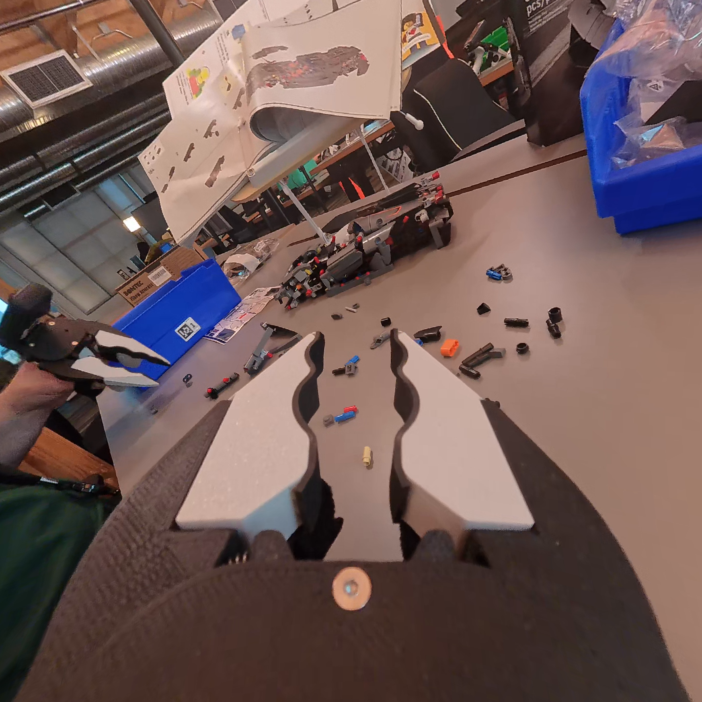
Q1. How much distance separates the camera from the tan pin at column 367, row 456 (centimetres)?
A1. 20.8 centimetres

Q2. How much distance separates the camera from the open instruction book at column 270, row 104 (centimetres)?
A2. 42.6 centimetres

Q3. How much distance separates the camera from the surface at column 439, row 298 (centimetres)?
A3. 31.3 centimetres

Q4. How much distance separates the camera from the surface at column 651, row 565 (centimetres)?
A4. 11.0 centimetres

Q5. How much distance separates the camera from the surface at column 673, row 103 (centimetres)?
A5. 24.5 centimetres

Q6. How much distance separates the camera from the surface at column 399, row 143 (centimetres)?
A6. 198.0 centimetres

